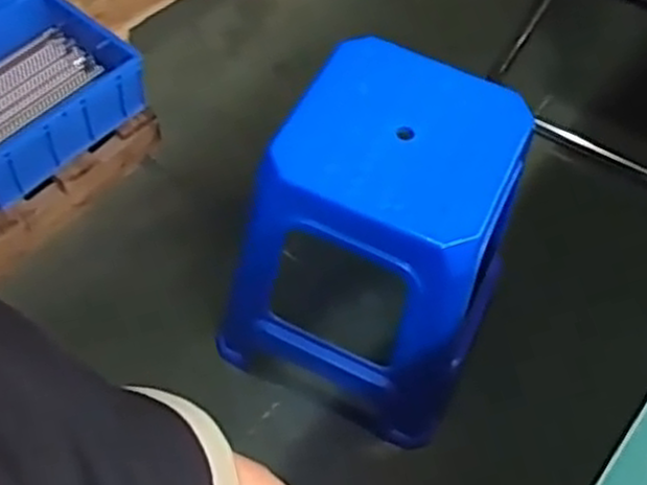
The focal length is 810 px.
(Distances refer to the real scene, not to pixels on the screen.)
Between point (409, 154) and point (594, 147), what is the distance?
78.4cm

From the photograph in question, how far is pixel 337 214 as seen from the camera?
0.980 m

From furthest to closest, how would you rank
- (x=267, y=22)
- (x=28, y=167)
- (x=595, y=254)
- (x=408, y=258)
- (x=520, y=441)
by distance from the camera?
(x=267, y=22) → (x=595, y=254) → (x=28, y=167) → (x=520, y=441) → (x=408, y=258)

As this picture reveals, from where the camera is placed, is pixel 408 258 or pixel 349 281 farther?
pixel 349 281

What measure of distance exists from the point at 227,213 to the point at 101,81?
29.8 centimetres

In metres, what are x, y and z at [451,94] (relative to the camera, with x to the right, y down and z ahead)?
(0.166, -0.192, 1.055)

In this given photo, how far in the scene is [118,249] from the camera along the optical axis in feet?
4.485

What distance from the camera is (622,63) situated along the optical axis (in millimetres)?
1726

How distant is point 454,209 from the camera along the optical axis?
3.164ft

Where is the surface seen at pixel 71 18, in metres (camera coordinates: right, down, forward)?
(-0.452, -0.402, 1.455)

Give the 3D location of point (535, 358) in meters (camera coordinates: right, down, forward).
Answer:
(0.422, 0.230, 1.619)

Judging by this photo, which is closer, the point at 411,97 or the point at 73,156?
the point at 411,97

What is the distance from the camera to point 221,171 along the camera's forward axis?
56.09 inches

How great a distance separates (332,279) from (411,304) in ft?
1.378

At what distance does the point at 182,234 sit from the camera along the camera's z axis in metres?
1.364

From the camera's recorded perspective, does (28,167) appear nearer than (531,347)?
Yes

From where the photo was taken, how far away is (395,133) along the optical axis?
1020mm

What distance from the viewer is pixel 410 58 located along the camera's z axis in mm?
1082

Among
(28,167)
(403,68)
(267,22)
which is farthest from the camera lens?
(267,22)

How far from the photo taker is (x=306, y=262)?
142.3cm

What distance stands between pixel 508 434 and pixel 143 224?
0.692m

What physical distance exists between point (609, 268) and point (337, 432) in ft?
2.195

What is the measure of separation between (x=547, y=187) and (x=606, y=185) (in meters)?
0.117
